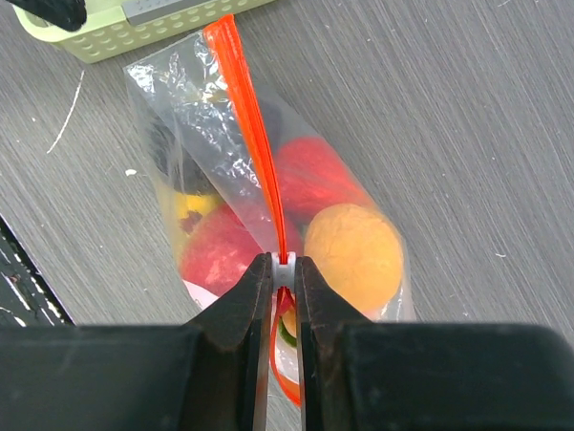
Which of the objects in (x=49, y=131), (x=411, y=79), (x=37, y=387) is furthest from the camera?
(x=411, y=79)

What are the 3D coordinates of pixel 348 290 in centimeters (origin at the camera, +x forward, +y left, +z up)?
(19.0, -3.1, -3.8)

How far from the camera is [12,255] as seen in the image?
1.084ft

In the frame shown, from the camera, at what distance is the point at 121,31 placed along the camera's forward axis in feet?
0.921

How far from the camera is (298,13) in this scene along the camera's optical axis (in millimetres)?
353

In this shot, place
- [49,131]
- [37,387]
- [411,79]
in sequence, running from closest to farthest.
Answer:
[37,387]
[49,131]
[411,79]

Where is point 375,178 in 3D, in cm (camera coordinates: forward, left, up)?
(37.1, -8.8, 3.7)

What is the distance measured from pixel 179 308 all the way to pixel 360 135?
9.45 inches

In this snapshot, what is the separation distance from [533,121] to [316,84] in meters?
0.235

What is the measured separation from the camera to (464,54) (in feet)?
1.236

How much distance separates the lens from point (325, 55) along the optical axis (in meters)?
0.358

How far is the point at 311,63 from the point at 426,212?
186mm

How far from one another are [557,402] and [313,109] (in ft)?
1.145

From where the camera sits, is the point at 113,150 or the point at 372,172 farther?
the point at 372,172

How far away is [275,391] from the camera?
36.9 cm

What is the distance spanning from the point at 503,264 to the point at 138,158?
38.4 cm

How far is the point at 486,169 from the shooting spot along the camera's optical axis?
0.386 meters

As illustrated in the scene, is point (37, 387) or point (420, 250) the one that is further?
point (420, 250)

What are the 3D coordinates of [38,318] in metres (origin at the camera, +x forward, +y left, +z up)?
(0.336, 0.224, -0.093)

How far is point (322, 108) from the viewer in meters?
0.360

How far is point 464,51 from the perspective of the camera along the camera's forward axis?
0.376 m

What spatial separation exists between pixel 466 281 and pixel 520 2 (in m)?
0.293

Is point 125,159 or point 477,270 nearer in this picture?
point 125,159
